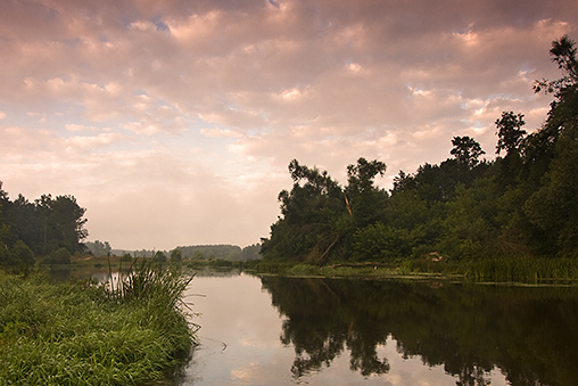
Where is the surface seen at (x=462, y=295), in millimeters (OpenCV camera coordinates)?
(7025, 4250, 17912)

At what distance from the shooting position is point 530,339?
937 cm

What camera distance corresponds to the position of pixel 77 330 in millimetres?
6967

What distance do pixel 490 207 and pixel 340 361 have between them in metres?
34.2

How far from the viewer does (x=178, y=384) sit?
6.30 metres

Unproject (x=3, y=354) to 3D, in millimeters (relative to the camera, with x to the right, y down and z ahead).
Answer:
(-3734, 2114, 5193)

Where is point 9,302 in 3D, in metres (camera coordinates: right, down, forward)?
(-5.50, 2.15, 7.91)

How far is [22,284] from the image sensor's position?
1172cm

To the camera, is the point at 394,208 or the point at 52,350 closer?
the point at 52,350

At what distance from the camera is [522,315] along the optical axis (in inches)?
489

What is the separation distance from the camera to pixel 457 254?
3135cm

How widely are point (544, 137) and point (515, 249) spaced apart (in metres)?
9.35

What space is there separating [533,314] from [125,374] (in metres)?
11.4

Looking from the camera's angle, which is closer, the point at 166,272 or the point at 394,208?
the point at 166,272

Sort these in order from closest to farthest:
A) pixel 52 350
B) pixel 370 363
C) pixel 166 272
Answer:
1. pixel 52 350
2. pixel 370 363
3. pixel 166 272

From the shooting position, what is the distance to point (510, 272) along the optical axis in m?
23.2

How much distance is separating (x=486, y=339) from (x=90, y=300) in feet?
30.5

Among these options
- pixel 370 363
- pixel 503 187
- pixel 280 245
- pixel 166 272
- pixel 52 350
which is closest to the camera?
pixel 52 350

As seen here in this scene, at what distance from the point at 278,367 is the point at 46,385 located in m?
3.74

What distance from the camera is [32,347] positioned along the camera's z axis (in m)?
5.69

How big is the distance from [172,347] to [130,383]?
1766 mm

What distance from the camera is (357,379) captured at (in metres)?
6.57
